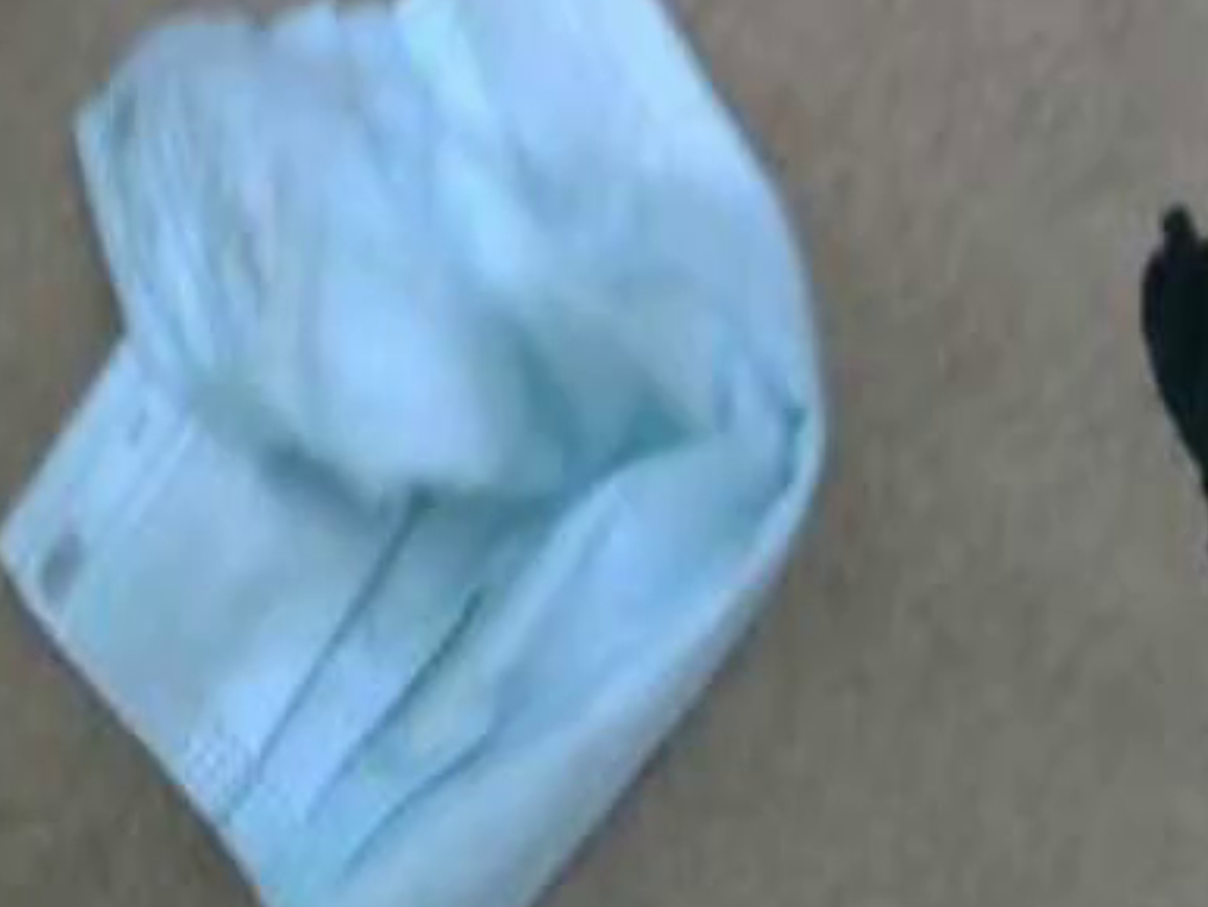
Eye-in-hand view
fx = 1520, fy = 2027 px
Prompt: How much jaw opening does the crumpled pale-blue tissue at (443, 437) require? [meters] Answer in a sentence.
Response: For the crumpled pale-blue tissue at (443, 437), the width is 0.105 metres.

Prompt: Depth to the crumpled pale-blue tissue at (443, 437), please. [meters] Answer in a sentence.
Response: The range from the camera to the crumpled pale-blue tissue at (443, 437) is 0.193 metres.

